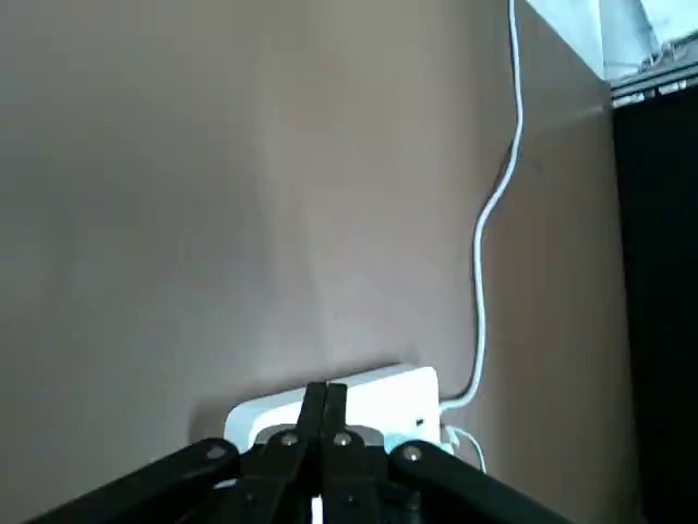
Query: is the spot at (665, 166) closer than 2.1 m to the camera
(Y/N)
Result: Y
Query: i need the depth for the spot at (510, 51)
Result: 0.601 m
Query: Range to the spot at (147, 336)?
Result: 0.216 m
Query: is the spot at (506, 88) further away than 0.32 m from cam
(Y/N)
Result: Y
